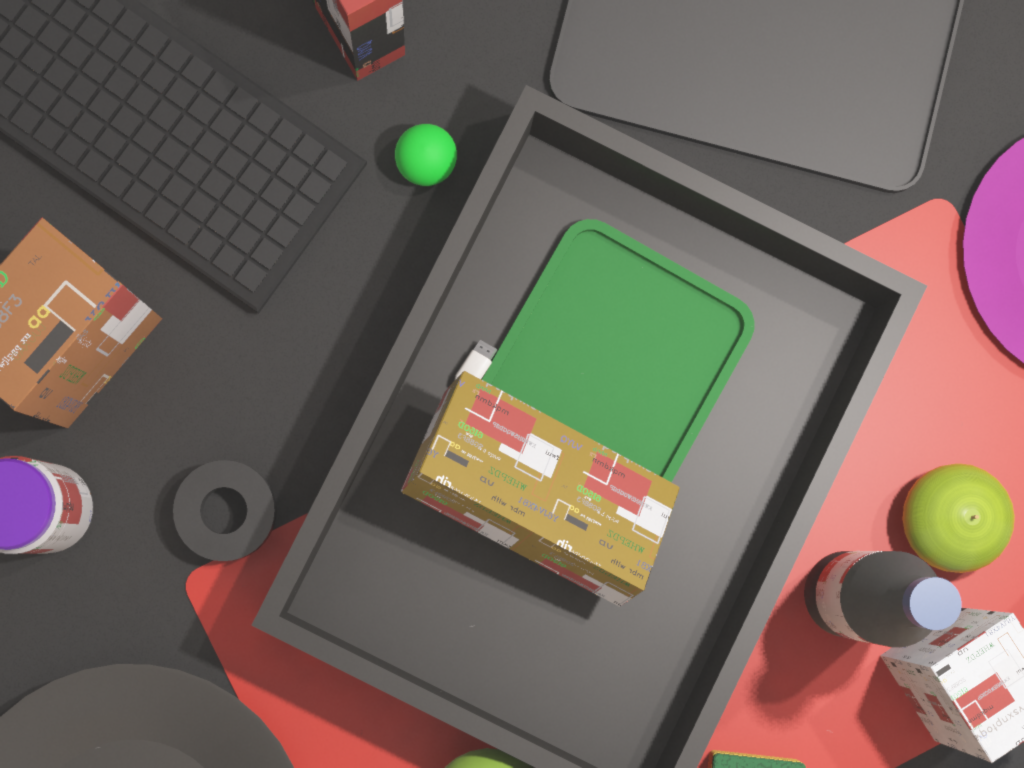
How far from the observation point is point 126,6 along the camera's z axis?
1.31m

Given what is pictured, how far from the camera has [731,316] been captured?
1.31 meters

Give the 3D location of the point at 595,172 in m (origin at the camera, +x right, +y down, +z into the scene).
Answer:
(0.059, -0.149, 1.323)

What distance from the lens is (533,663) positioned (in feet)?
4.24

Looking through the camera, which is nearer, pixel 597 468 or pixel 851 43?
pixel 597 468

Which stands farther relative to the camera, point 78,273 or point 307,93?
point 307,93

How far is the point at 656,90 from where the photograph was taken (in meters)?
1.33

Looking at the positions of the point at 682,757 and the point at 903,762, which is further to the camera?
the point at 903,762

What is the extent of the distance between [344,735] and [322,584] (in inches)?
4.10

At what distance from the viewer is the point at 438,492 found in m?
1.21

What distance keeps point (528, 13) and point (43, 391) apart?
17.36 inches

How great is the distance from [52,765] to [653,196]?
569 mm

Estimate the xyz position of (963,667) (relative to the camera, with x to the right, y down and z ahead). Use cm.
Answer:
(28.2, 17.7, 117.3)

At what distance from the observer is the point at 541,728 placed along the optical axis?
4.225 ft

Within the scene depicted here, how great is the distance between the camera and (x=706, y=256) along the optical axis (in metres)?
1.32

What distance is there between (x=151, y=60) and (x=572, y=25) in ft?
0.97

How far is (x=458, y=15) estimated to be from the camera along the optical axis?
1.33 metres
